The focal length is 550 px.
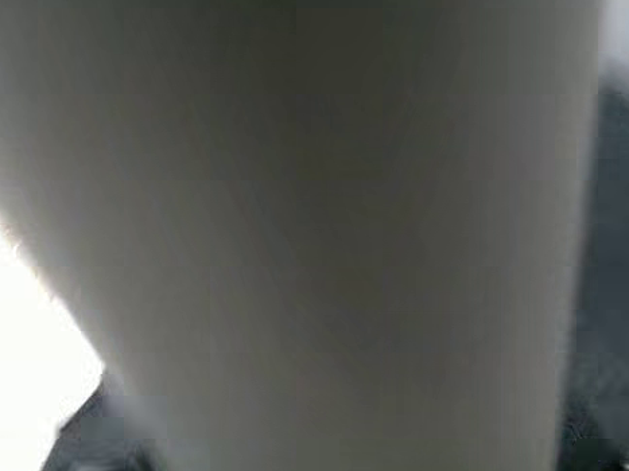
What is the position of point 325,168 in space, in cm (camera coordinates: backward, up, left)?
(-4.1, 0.5, -0.1)

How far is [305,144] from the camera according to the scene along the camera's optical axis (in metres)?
0.04

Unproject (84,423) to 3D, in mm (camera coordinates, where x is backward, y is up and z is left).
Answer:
(-67, -24, 29)

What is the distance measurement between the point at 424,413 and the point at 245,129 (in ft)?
0.11

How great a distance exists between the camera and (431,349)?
0.05 meters

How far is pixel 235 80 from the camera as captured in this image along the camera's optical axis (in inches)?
1.50

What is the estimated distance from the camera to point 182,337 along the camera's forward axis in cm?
5.0

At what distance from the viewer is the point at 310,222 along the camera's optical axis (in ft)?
0.14

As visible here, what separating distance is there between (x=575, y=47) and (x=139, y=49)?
3.5 cm

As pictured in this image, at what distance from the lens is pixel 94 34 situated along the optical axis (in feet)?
0.12

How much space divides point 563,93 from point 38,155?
0.04 meters

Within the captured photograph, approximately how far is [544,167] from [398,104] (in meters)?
0.02

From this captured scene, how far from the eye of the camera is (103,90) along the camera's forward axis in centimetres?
3.8

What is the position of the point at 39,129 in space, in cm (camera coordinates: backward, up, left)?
(-4.1, 0.8, 2.1)

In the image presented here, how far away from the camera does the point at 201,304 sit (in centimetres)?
4.7

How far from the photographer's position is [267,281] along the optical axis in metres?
0.04

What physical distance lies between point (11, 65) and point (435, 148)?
3.2 centimetres
